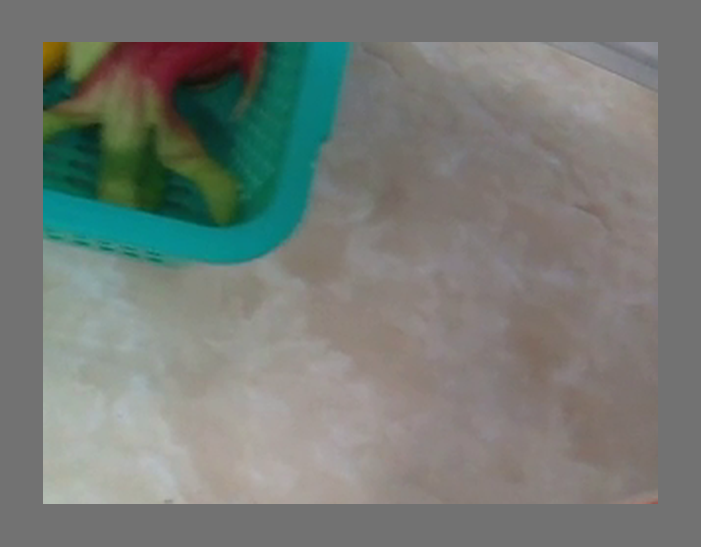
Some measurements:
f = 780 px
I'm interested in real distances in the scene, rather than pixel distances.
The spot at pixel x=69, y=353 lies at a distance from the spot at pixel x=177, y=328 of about forty-eight millimetres.
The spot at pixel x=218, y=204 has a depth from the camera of three hundred twenty-four millimetres.
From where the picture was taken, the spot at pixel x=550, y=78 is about four hundred ninety-four millimetres away.
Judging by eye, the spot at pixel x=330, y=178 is four hundred twenty-six millimetres from the camera.
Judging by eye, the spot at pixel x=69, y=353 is three hundred fifty-nine millimetres from the camera.
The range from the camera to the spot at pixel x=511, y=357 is four hundred eleven millimetres.
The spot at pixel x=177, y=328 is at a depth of three hundred seventy-four millimetres.
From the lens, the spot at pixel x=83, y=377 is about three hundred fifty-six millimetres away.
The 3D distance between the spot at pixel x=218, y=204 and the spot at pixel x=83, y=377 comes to one hundred four millimetres.
